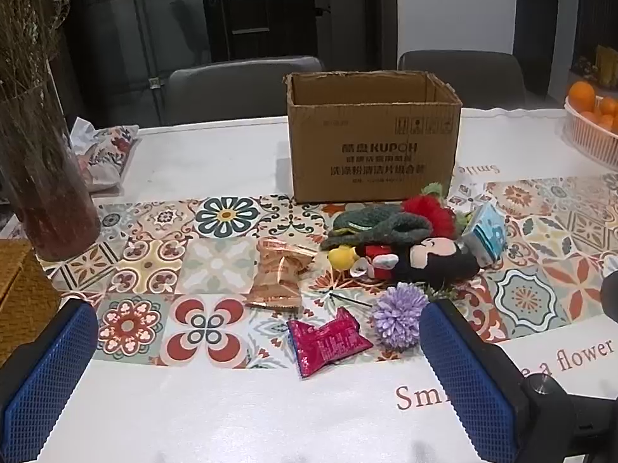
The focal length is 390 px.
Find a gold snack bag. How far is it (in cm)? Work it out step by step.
Position in the image: (279, 274)
Edges: (272, 309), (287, 243)
Span in the image = √((287 - 272)² + (309 - 243)²) = 68 px
Real span ≈ 7.7 cm
Distance from the camera = focal length · real span / span in the image = 390 · 7.7 / 68 = 44.2 cm
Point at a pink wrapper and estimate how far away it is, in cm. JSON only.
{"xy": [327, 341], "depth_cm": 34.4}
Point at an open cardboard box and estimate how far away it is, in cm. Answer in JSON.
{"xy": [374, 141], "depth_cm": 49.5}
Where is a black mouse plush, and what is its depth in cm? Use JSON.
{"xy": [428, 259], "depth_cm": 38.0}
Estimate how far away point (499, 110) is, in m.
0.78
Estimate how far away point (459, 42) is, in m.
1.46
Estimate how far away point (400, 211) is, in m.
0.43
